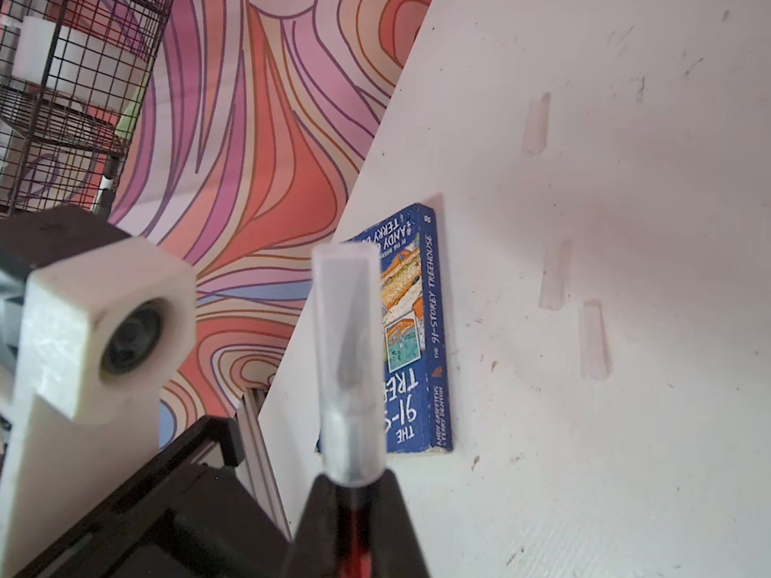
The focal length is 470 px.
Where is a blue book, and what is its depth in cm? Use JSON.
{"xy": [403, 235], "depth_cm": 43.5}
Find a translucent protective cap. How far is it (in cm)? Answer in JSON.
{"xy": [356, 470], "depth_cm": 8.3}
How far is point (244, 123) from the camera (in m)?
0.586
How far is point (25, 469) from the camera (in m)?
0.111
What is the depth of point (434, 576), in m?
0.337
